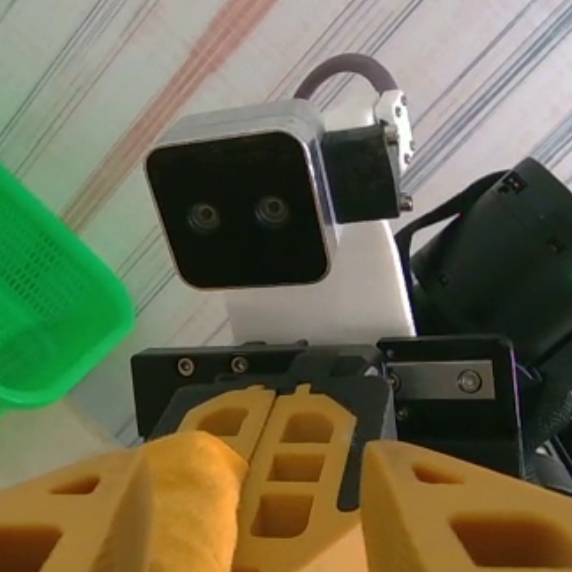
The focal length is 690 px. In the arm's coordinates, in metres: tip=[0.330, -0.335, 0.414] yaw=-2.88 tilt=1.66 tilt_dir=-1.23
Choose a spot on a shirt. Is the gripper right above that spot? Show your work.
Shirt: at (186, 511)
Going straight down, the gripper lands at: (178, 546)
Error right in the image ~ 0.002 m
Error up in the image ~ 0.010 m
Image right, in the arm's axes = (cos(yaw), sin(yaw)) = (cos(-2.88), sin(-2.88)) = (-0.966, -0.259)
Image up, in the arm's axes = (-sin(yaw), cos(yaw)) = (0.259, -0.966)
Move = error right * image right + error up * image up = 0.002 * (-0.966, -0.259) + 0.010 * (0.259, -0.966) = (0.001, -0.010) m
Target = tip + move = (0.330, -0.335) + (0.001, -0.010) = (0.331, -0.345) m
Length of the move = sqrt(0.001**2 + (-0.010)**2) = 0.010 m
Lined up (within 0.02 m)? 0.010 < 0.02, so yes
